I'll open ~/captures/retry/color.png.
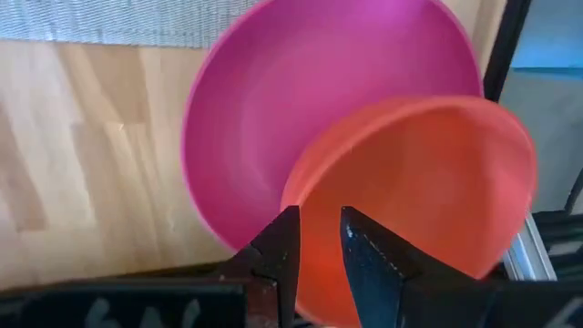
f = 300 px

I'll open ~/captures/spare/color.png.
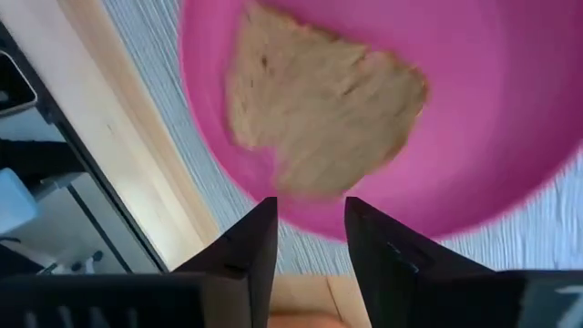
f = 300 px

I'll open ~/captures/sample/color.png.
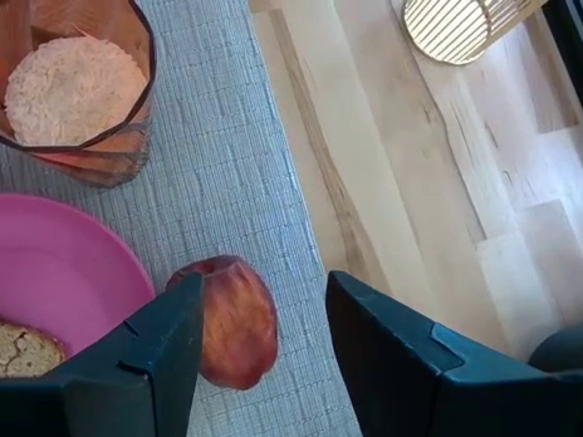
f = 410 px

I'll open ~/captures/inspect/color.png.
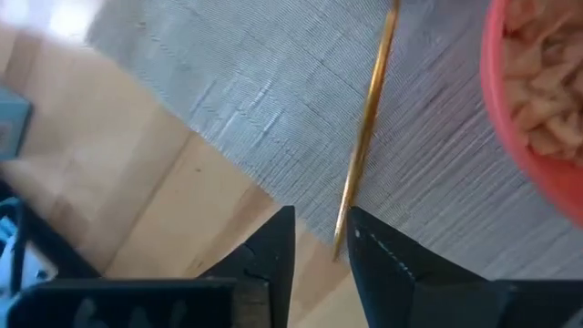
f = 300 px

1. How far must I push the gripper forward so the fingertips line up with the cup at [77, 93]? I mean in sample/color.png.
Approximately 0.13m.
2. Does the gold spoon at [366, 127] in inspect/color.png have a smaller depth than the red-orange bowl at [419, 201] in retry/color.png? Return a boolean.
True
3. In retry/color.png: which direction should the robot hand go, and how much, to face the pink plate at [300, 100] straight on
Left: 0.01m; up: 0.03m.
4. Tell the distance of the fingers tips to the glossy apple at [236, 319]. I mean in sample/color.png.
Approximately 0.12m.
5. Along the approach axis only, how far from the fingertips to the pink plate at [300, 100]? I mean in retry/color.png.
Approximately 0.09m.
